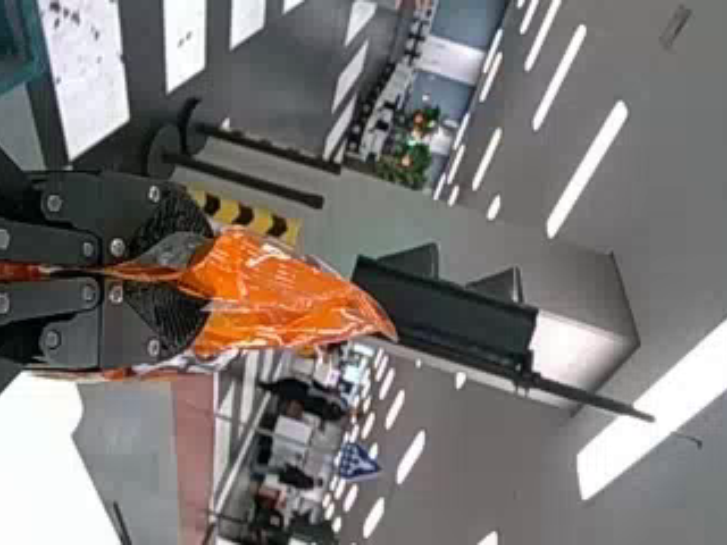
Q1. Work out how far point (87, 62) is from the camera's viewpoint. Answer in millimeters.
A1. 1798 mm.

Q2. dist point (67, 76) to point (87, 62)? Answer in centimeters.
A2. 11.6 cm.

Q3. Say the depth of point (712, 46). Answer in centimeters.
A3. 276.1 cm.

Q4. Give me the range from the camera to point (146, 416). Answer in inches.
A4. 141.2 in.

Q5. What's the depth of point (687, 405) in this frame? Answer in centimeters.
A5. 207.5 cm.

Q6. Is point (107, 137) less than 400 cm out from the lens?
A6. Yes.

